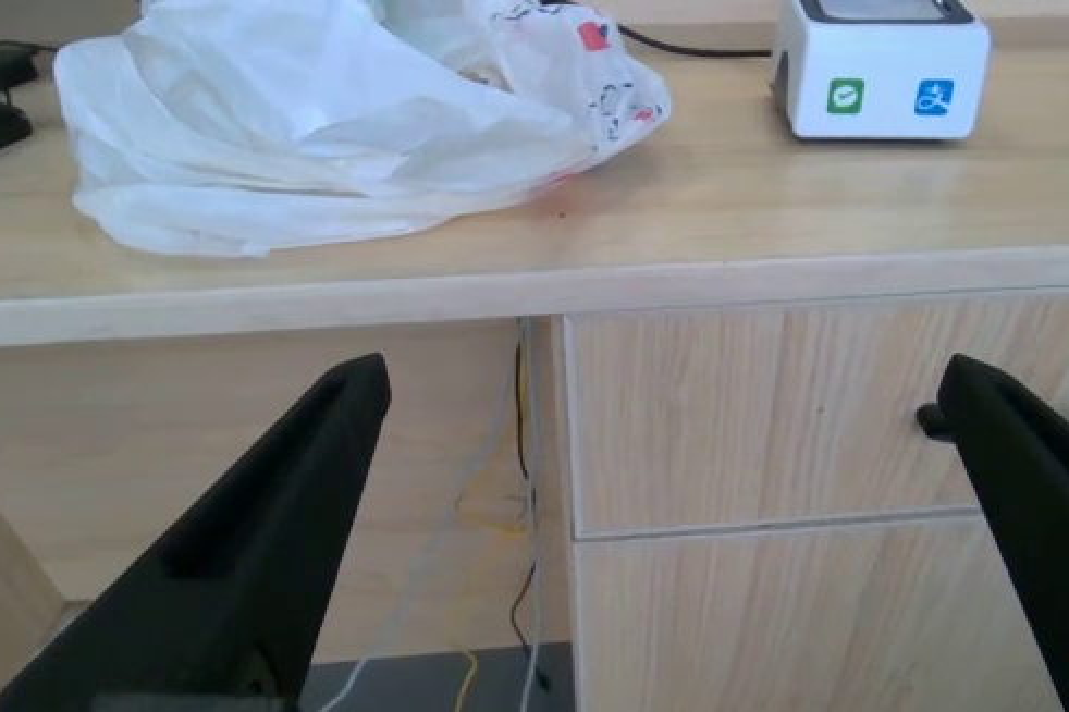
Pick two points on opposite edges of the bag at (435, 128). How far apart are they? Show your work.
Real size: about 27.3 cm
Opposite edges: (68, 128), (654, 128)
Size in the image = 654 - 68 = 586 px
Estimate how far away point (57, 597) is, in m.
1.030
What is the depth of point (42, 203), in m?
0.352
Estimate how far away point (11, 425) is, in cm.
86.6
